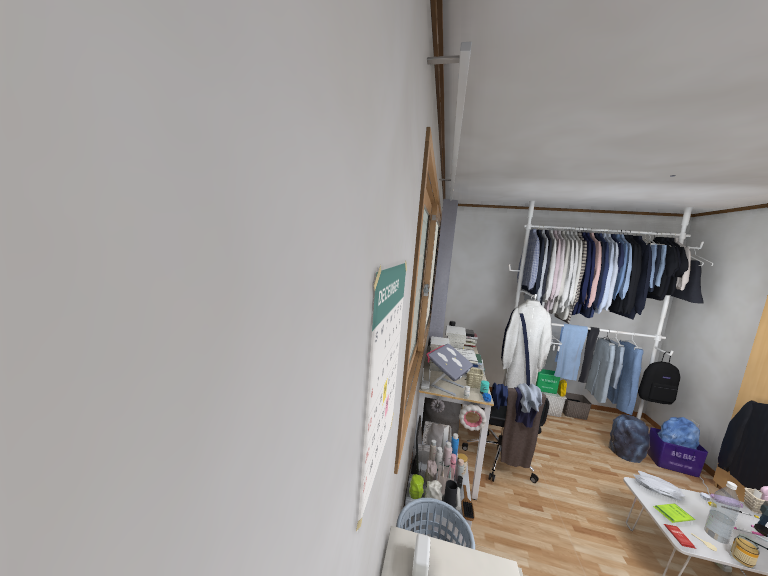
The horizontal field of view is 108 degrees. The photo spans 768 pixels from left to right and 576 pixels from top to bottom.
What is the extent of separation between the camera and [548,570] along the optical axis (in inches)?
62.04

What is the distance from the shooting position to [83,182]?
0.071 m

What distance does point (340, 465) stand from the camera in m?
0.321

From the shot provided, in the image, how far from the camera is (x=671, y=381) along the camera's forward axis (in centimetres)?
258.0

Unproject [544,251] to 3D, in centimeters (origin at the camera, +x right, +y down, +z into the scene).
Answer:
(154.4, -35.1, 267.6)

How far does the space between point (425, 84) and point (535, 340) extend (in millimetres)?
2549

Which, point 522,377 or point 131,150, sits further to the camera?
point 522,377

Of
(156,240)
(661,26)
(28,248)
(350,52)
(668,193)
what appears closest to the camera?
(28,248)

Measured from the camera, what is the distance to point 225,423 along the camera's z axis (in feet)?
0.427

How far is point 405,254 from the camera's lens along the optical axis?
65.3cm

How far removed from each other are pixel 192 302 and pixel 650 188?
2.880 m

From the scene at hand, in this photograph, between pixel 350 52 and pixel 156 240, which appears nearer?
pixel 156 240

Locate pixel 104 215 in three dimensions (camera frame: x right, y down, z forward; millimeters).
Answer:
(-76, -20, 76)

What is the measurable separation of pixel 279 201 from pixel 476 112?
1.247 m

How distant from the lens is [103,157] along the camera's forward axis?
0.244 feet

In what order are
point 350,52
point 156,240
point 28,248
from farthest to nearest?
point 350,52 > point 156,240 > point 28,248

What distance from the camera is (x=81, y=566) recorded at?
8.0 cm

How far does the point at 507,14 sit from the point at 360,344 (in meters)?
0.835

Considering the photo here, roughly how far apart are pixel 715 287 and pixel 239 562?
3.936 m

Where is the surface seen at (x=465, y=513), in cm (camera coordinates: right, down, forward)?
(44.3, 122.5, 151.1)

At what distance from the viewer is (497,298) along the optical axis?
339.6cm

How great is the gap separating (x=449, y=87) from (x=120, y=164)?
1142 mm

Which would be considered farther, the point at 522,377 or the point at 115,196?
the point at 522,377
